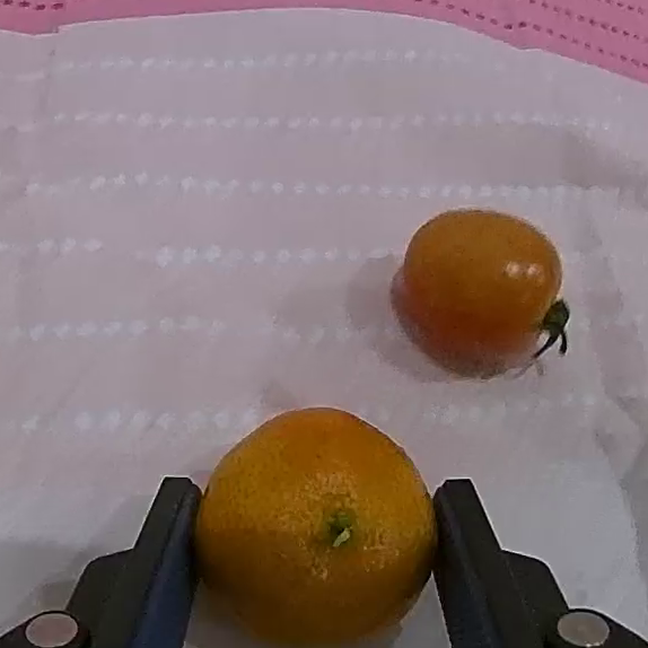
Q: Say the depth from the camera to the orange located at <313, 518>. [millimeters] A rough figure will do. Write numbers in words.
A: Ninety-four millimetres
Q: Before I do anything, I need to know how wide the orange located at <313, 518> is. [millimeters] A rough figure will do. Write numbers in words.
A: Thirty-five millimetres
